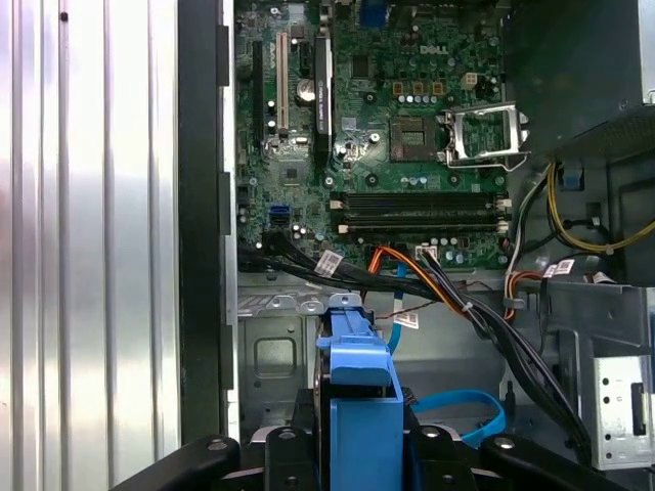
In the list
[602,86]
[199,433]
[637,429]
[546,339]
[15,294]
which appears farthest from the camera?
[15,294]

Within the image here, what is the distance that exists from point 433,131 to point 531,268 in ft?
0.510

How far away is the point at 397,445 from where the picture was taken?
112mm

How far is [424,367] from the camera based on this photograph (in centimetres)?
37.7

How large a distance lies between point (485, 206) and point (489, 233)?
26 mm

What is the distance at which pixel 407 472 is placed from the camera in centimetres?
11.0

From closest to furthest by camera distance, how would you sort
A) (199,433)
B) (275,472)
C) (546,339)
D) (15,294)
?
1. (275,472)
2. (199,433)
3. (546,339)
4. (15,294)

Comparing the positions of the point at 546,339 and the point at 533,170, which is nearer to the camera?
the point at 546,339

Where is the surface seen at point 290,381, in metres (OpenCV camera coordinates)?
(-0.032, 0.116, 0.364)

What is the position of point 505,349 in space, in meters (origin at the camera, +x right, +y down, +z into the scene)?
(0.127, 0.069, 0.286)

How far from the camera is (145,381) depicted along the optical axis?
359 mm

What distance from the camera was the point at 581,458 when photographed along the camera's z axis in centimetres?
24.2

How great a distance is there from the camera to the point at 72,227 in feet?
1.184

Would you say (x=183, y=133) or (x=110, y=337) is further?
(x=110, y=337)

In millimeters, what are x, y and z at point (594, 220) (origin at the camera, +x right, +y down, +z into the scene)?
(254, -30, 381)

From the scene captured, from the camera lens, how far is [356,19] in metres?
0.367

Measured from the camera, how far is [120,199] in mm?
365

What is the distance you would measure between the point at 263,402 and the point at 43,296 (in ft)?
0.713

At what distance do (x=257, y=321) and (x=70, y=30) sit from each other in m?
0.319

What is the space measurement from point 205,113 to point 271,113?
0.163 m

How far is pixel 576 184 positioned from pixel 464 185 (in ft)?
0.383

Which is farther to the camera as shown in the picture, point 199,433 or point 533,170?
point 533,170

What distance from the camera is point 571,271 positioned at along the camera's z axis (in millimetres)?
289
